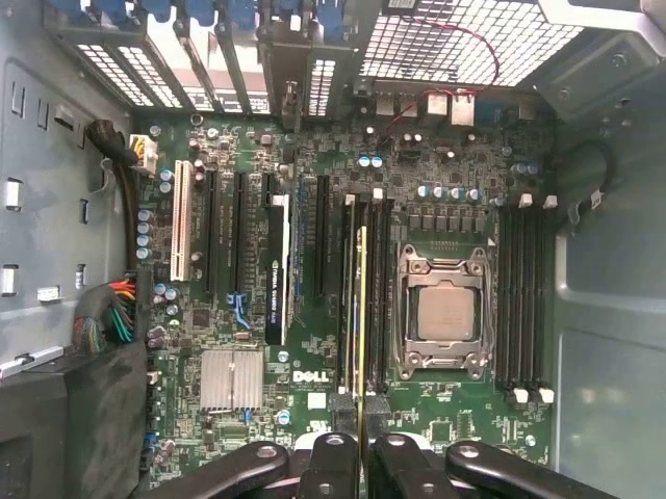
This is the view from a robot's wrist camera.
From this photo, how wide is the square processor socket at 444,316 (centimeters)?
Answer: 4.4 cm.
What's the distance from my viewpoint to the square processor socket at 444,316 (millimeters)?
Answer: 311 mm.
